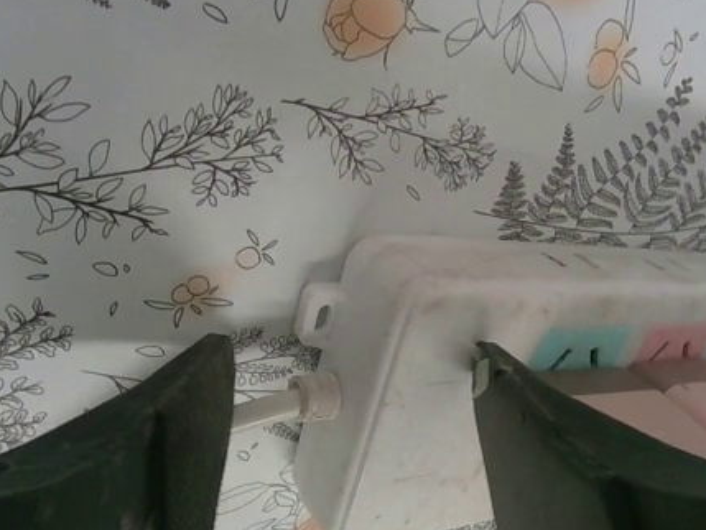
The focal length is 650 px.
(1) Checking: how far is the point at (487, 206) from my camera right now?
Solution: 0.174 meters
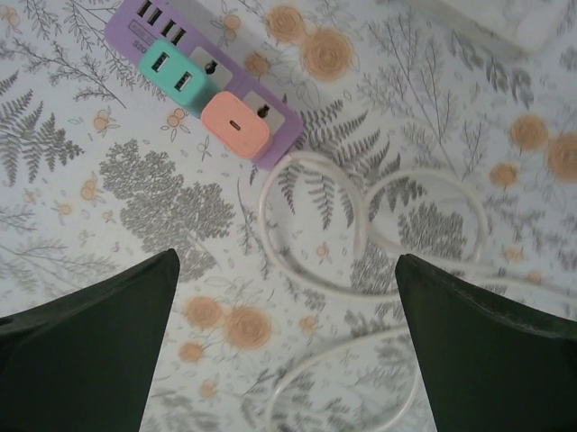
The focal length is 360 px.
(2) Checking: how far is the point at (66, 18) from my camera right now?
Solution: 0.284 meters
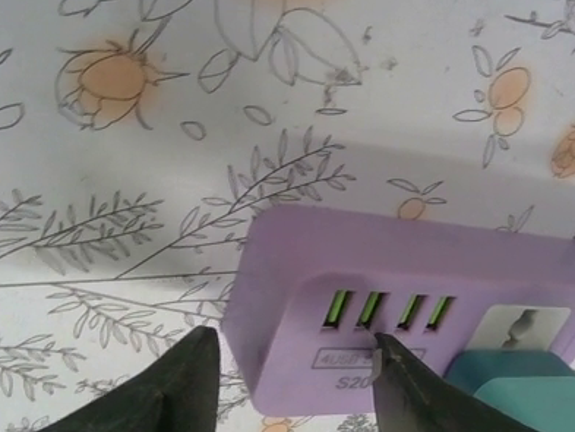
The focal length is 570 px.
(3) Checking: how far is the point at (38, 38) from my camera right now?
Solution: 0.116 meters
